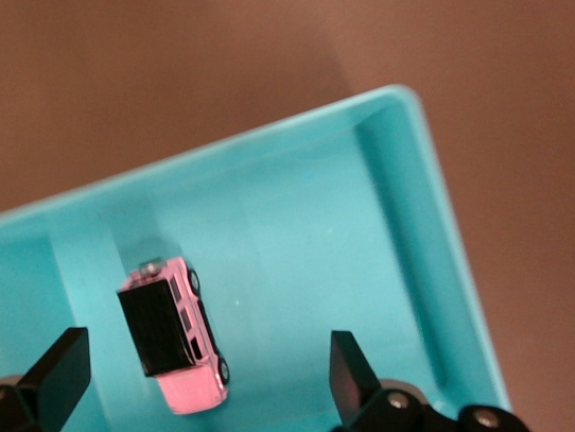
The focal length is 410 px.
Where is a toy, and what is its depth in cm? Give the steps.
Pixel: (160, 301)
Edges: (149, 262), (199, 411)
Size in pixels = √((199 - 149)² + (411 - 262)²) = 157 px
Real size ≈ 12.1 cm
Distance = focal length × real size / size in pixels = 410 × 12.1 / 157 = 31.6 cm
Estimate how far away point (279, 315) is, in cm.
34.0
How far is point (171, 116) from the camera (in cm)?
35.6
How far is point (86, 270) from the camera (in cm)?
35.2
